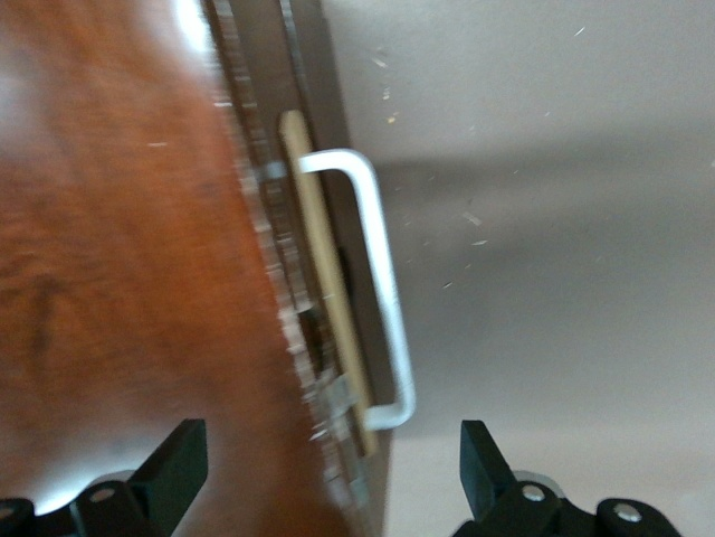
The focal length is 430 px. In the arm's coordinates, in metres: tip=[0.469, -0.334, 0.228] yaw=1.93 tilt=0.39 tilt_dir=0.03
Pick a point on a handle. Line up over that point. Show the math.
Handle: pixel (383, 416)
Going straight down, the gripper lands at: (382, 226)
Error right in the image ≈ 0.013 m
Error up in the image ≈ -0.062 m
Image right, in the arm's axes = (cos(yaw), sin(yaw)) = (cos(1.93), sin(1.93)) = (-0.352, 0.936)
Image up, in the arm's axes = (-sin(yaw), cos(yaw)) = (-0.936, -0.352)
Move = error right * image right + error up * image up = 0.013 * (-0.352, 0.936) + (-0.062) * (-0.936, -0.352) = (0.053, 0.034) m
New position = tip + move = (0.469, -0.334) + (0.053, 0.034) = (0.522, -0.300) m
Distance to move = sqrt(0.053^2 + 0.034^2) = 0.063 m
Lined up before moving (within 0.02 m)? 0.063 >= 0.02, so no
